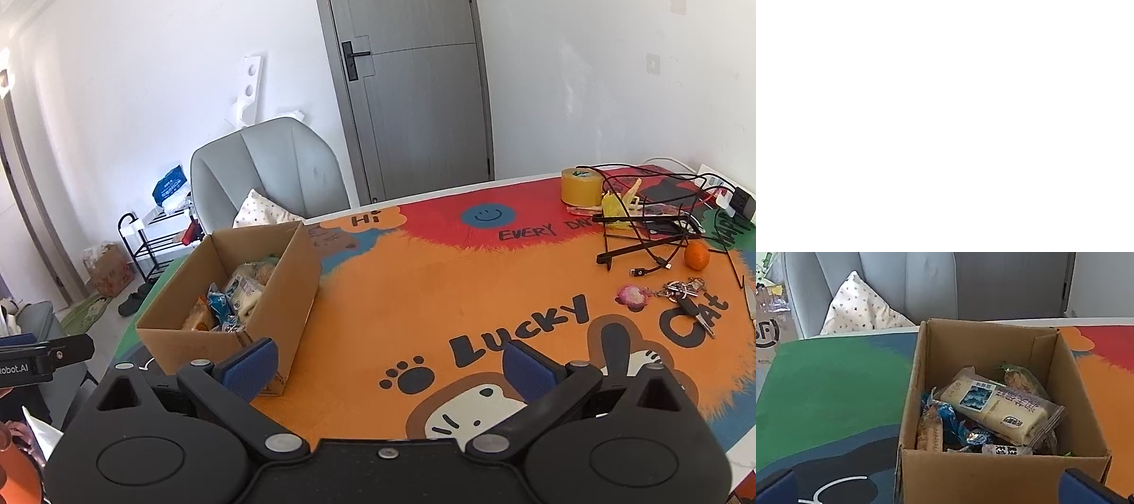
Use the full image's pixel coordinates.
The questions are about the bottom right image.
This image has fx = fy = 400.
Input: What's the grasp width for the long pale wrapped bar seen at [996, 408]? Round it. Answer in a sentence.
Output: To grasp the long pale wrapped bar seen at [996, 408], the gripper must open about 5 cm.
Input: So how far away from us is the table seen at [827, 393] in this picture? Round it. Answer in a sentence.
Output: The table seen at [827, 393] has a depth from the camera of 49 cm.
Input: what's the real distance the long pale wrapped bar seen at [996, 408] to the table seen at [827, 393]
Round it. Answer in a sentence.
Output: The direct distance between the long pale wrapped bar seen at [996, 408] and the table seen at [827, 393] works out to 22 cm.
